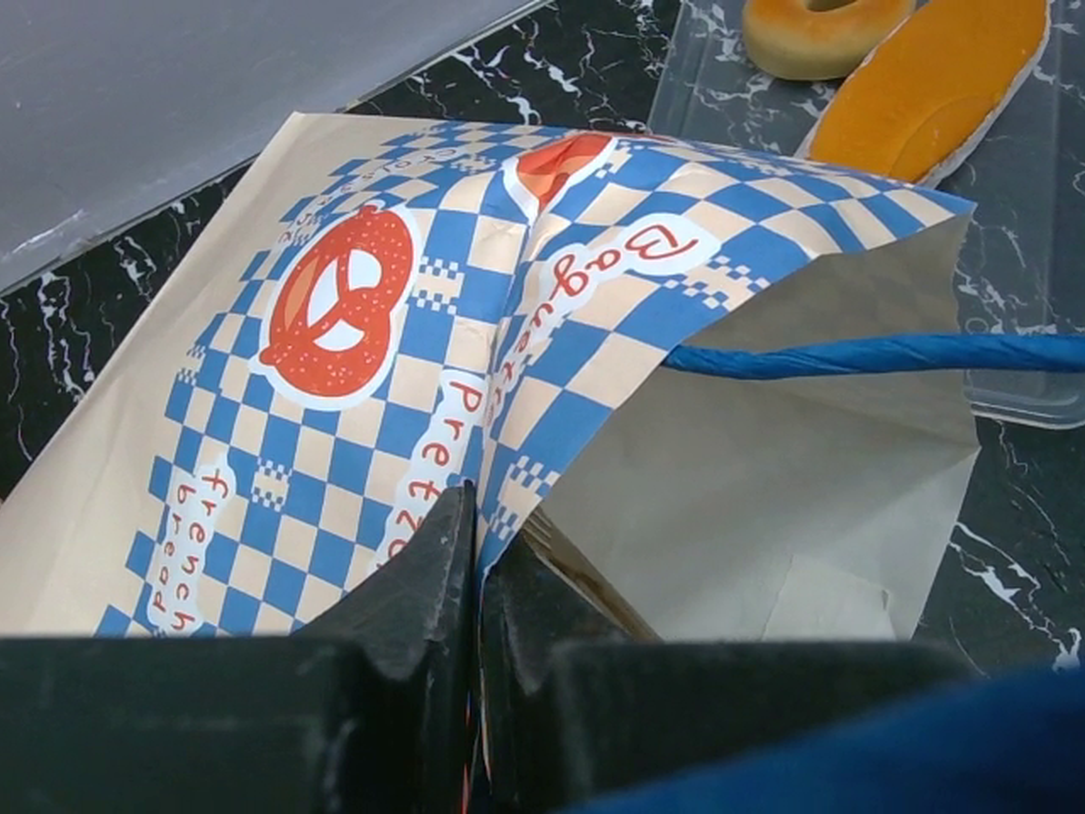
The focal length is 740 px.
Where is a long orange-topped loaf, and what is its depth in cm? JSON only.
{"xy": [924, 94], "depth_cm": 38.2}
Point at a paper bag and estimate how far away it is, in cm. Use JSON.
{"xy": [446, 280], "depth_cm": 16.1}
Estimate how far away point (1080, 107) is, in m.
0.415
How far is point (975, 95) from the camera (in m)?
0.377
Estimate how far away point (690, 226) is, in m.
0.124
